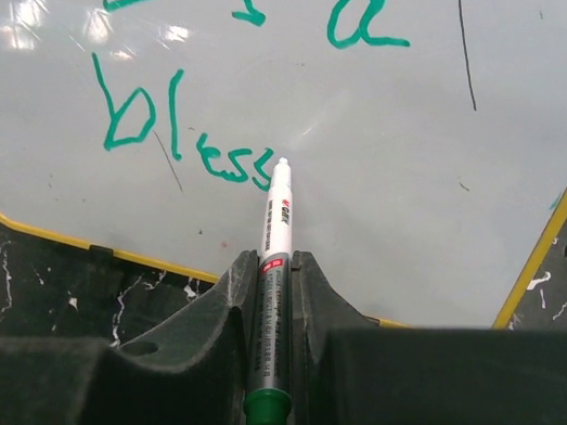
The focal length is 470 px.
Is the spot at <200, 273> further back in the scene than the spot at <333, 217>? Yes.
Am I right that the spot at <13, 31> is closer to the camera than the spot at <307, 293>, or not? No.
Which is the far one, the spot at <221, 17> or the spot at <327, 242>? The spot at <327, 242>.
How far into the scene is the spot at <485, 228>, counting from the camera in cm? 20.3 centimeters.
